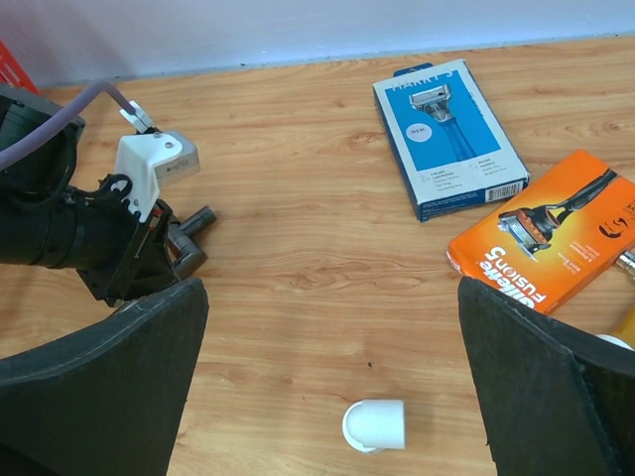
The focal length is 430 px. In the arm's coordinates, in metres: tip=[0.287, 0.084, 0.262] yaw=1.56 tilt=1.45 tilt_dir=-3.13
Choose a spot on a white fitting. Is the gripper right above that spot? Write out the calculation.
White fitting: pixel (373, 418)
Where the gripper would land: (375, 402)
Gap right in the image ≈ -0.002 m
Gap up in the image ≈ -0.012 m
Image right, in the arm's axes = (cos(yaw), sin(yaw)) = (cos(1.56), sin(1.56)) = (0.011, 1.000)
Image up, in the arm's axes = (-sin(yaw), cos(yaw)) = (-1.000, 0.011)
Move = gap right · image right + gap up · image up = -0.002 · (0.011, 1.000) + (-0.012) · (-1.000, 0.011) = (0.012, -0.002) m
New position = tip + move = (0.287, 0.084) + (0.012, -0.002) = (0.299, 0.082) m
Length of the move = √(0.012² + (-0.002)²) = 0.012 m
Lined up (within 0.02 m)? 0.012 < 0.02, so yes
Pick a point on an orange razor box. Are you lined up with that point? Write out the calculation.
Orange razor box: pixel (552, 238)
Where the gripper would land: (375, 402)
Gap right in the image ≈ 0.165 m
Gap up in the image ≈ 0.141 m
Image right, in the arm's axes = (cos(yaw), sin(yaw)) = (cos(1.56), sin(1.56)) = (0.011, 1.000)
Image up, in the arm's axes = (-sin(yaw), cos(yaw)) = (-1.000, 0.011)
Move = gap right · image right + gap up · image up = 0.165 · (0.011, 1.000) + 0.141 · (-1.000, 0.011) = (-0.139, 0.167) m
New position = tip + move = (0.287, 0.084) + (-0.139, 0.167) = (0.148, 0.251) m
Length of the move = √((-0.139)² + 0.167²) = 0.217 m
Lined up (within 0.02 m)? 0.217 ≥ 0.02, so no
